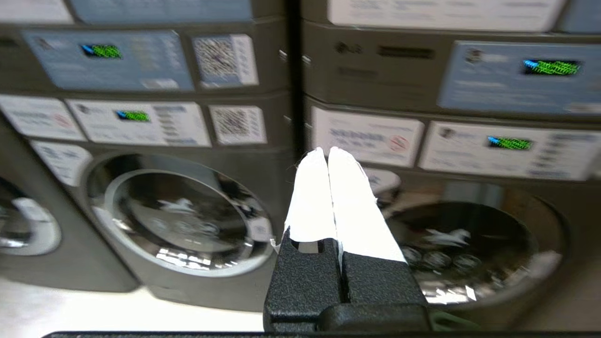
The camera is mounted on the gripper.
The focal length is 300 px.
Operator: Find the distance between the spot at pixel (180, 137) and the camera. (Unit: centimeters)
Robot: roughly 64.4cm
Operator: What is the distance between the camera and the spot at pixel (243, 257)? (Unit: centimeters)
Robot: roughly 95.4cm
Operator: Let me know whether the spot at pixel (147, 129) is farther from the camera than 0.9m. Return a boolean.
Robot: false
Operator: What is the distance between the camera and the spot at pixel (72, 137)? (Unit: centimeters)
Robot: roughly 68.7cm
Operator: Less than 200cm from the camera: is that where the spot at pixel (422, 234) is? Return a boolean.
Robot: true
